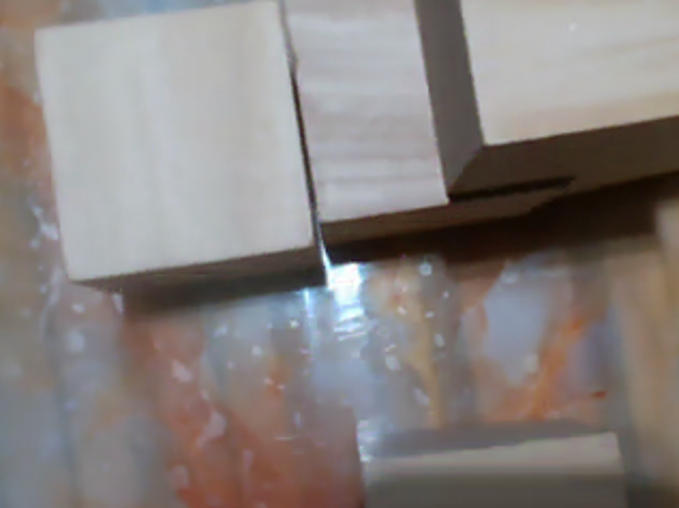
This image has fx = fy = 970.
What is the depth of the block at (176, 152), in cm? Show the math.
Physical span ~ 6.2 cm
Opposite edges: (158, 15), (194, 276)
Span in pixels = sqrt((194 - 158)**2 + (276 - 15)**2) = 263 px
Distance = focal length * physical span / span in pixels = 970 * 6.2 / 263 = 22.9 cm
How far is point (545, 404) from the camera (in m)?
0.285
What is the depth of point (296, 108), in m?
0.232
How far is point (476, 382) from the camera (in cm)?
28.4
